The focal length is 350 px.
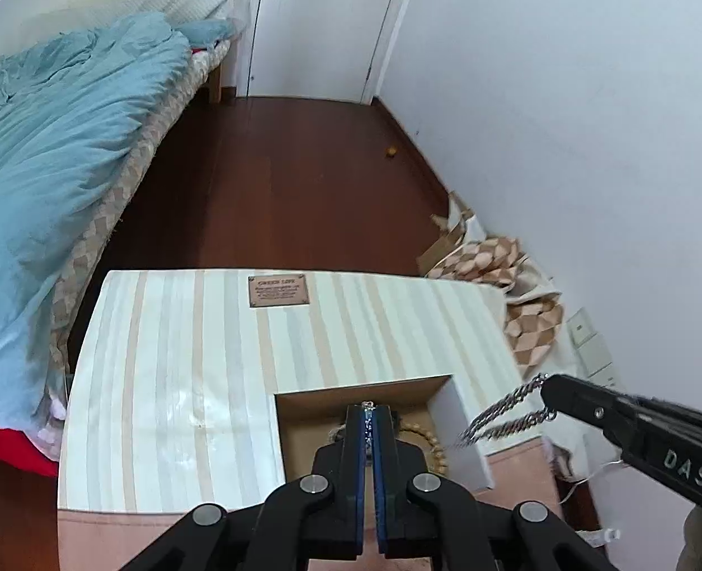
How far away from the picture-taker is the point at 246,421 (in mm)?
314

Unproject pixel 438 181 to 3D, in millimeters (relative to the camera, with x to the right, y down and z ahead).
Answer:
(400, -491, 1510)

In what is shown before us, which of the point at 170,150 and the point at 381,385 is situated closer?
the point at 381,385

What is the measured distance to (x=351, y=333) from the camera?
0.410 m

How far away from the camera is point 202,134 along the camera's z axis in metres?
1.557

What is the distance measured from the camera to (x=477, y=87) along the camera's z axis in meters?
1.151

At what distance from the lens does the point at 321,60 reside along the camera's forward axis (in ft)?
6.253

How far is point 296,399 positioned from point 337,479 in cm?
21.8

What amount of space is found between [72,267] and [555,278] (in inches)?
44.07

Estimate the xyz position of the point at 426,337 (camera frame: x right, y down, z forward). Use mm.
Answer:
(97, 66, 429)

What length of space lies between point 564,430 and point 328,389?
65.8 centimetres

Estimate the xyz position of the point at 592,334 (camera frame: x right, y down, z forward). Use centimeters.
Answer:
(63.5, 11.2, 73.6)

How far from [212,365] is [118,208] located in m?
0.407

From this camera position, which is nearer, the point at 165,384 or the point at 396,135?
the point at 165,384

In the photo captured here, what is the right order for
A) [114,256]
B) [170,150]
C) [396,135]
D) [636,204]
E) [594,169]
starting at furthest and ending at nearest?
[396,135]
[170,150]
[114,256]
[594,169]
[636,204]

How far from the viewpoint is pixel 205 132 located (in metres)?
1.577

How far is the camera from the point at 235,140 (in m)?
1.554

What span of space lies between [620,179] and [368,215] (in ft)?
3.023

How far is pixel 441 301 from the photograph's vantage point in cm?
47.9

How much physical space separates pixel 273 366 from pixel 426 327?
0.666ft

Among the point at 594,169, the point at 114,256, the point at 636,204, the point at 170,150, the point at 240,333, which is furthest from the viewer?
the point at 170,150

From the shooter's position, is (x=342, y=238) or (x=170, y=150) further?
(x=170, y=150)

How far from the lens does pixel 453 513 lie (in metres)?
0.059
